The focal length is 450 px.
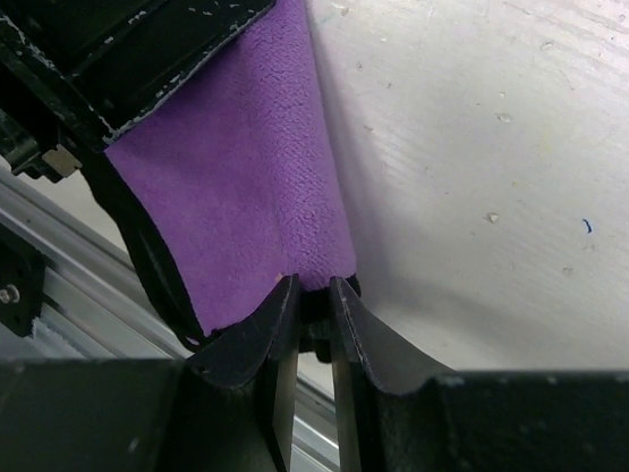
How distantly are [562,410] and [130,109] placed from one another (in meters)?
0.152

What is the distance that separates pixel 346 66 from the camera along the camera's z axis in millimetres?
172

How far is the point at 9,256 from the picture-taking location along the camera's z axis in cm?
29.2

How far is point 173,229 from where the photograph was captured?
20.9cm

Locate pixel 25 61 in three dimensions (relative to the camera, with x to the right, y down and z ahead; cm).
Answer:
(-8.1, -4.9, 12.4)

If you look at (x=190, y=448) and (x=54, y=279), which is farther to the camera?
(x=54, y=279)

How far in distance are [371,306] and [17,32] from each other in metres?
0.157

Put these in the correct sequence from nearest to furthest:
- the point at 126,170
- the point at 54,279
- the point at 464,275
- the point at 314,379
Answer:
1. the point at 464,275
2. the point at 126,170
3. the point at 314,379
4. the point at 54,279

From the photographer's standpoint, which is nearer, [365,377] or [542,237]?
[365,377]

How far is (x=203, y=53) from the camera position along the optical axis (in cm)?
15.7

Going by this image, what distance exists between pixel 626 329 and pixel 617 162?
0.059 metres

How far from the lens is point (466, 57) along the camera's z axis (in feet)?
0.500

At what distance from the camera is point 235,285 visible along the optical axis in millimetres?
204

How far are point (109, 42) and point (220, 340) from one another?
0.106 meters

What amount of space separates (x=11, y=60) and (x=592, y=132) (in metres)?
0.176

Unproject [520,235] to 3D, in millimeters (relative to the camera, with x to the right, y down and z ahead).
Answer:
(75, 0, 161)

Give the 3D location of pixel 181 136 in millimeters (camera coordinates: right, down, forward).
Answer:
(-57, -42, 191)

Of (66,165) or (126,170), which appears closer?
(66,165)

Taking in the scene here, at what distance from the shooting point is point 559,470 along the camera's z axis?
0.029 meters

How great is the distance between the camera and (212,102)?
18.1cm

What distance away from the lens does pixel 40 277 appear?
0.968ft

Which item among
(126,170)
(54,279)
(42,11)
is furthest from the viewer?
(54,279)
